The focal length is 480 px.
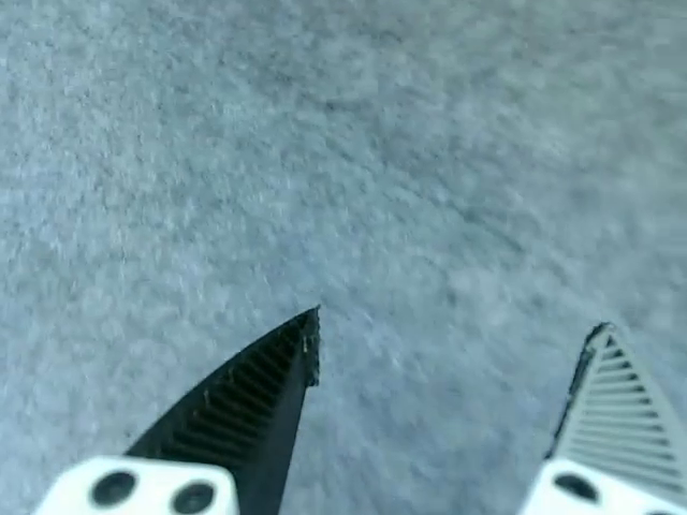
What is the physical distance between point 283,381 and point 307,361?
1.6 centimetres

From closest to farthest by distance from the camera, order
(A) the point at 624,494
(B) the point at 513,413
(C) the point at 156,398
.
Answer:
(A) the point at 624,494
(B) the point at 513,413
(C) the point at 156,398

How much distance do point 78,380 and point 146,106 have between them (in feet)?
0.347

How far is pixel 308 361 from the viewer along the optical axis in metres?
0.122

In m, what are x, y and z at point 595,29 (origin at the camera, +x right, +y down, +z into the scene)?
(0.075, -0.068, 0.145)

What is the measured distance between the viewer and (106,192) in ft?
0.597

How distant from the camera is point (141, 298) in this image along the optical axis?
0.588ft

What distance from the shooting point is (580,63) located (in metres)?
0.146

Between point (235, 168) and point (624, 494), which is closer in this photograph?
point (624, 494)

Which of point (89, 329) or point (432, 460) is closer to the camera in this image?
point (432, 460)

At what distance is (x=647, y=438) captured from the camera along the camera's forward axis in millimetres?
83

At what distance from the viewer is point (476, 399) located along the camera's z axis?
0.152m

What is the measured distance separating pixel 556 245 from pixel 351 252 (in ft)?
0.207

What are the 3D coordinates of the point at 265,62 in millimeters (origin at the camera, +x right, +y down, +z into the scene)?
(-26, -67, 167)

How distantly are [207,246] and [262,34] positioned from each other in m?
0.075

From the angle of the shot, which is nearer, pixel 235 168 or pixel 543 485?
pixel 543 485

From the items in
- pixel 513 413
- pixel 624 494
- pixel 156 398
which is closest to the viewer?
pixel 624 494

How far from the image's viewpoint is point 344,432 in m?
0.161

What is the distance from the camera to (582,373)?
9.9cm

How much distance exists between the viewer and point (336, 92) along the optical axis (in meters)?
0.162

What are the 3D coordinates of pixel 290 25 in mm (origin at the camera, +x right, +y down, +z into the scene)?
(-17, -79, 165)

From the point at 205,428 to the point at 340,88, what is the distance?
11.7cm

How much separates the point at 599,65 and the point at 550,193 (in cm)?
4.0
